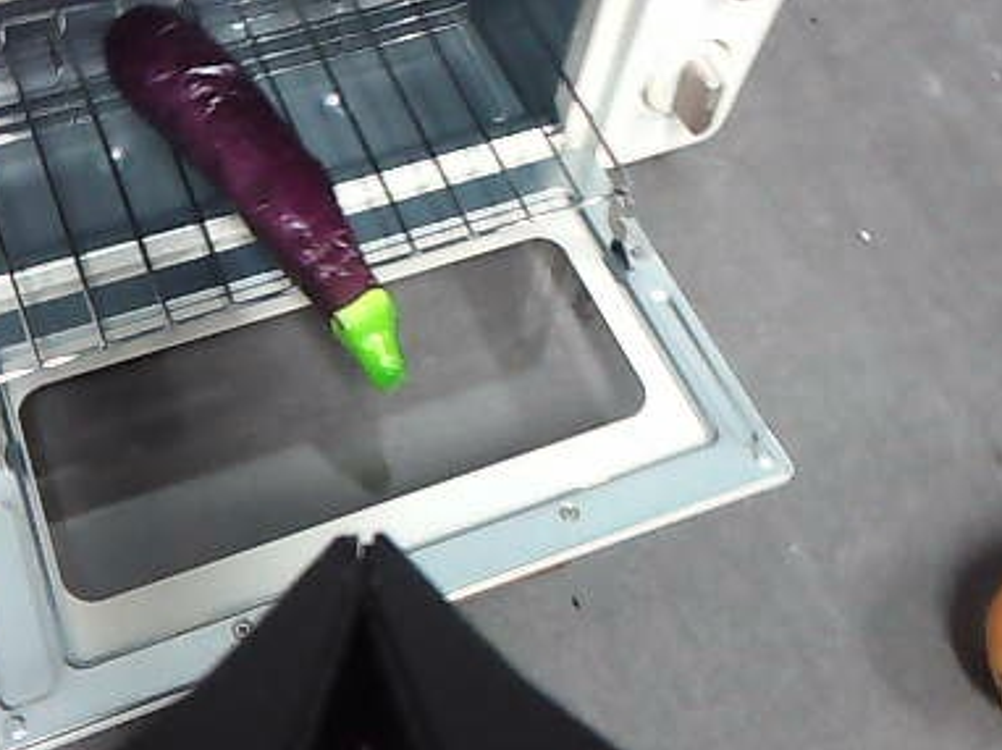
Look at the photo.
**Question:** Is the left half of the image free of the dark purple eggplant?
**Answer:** No

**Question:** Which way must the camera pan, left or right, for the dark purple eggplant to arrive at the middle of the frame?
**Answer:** Left

